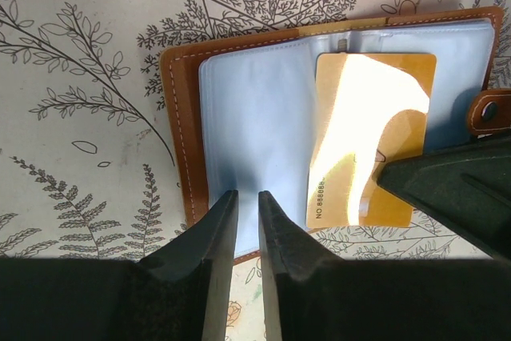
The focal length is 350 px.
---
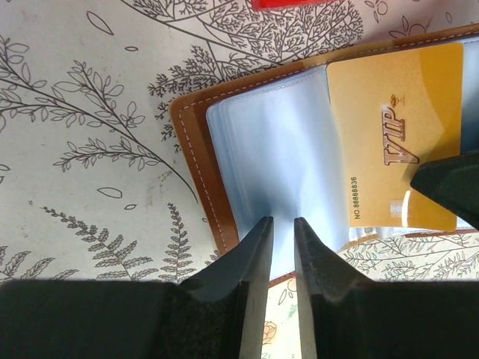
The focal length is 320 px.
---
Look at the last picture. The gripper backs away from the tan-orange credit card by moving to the left.
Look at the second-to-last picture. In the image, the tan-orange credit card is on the right.
